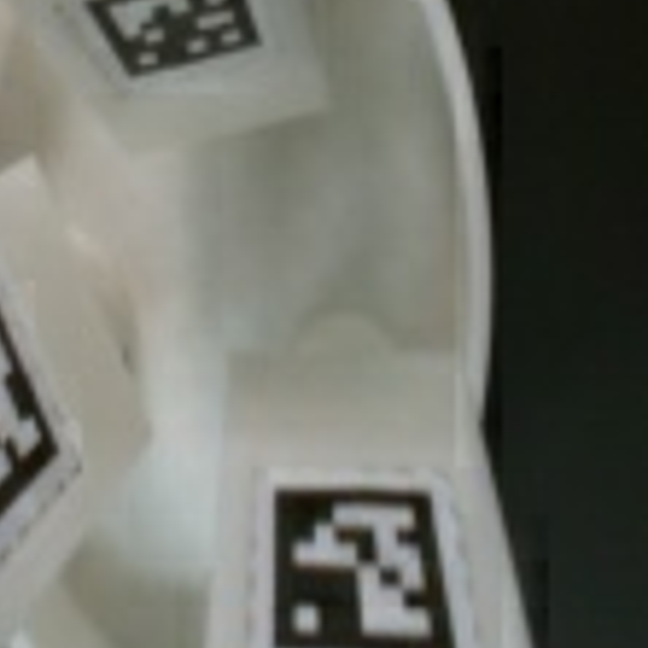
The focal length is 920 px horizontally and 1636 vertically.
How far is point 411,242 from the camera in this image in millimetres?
172

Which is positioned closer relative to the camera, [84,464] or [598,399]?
[84,464]

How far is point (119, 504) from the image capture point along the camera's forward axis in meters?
0.175

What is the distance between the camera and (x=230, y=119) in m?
0.150

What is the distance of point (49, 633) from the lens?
0.530 feet

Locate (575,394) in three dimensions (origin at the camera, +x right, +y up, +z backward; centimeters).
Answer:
(4.8, -0.7, -18.4)

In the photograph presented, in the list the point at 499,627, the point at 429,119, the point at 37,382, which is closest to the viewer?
the point at 499,627

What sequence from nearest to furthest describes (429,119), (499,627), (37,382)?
(499,627) < (37,382) < (429,119)

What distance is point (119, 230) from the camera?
0.176 m

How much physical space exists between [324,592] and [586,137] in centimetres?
9.6

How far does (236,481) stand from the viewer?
4.71 inches

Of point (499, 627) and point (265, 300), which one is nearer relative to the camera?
point (499, 627)

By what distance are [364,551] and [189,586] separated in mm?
71

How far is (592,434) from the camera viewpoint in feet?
0.604

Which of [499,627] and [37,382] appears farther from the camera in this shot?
[37,382]

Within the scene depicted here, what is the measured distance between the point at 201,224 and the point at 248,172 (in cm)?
1.1

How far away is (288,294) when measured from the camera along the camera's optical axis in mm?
174

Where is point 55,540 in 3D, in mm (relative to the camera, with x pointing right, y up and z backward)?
(-39, -18, -132)

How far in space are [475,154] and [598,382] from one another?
0.047 meters

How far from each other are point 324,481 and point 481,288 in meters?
0.043

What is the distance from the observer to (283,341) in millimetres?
175

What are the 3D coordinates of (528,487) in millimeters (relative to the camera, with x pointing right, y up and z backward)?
(39, -18, -185)

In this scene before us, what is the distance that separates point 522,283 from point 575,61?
0.025 metres
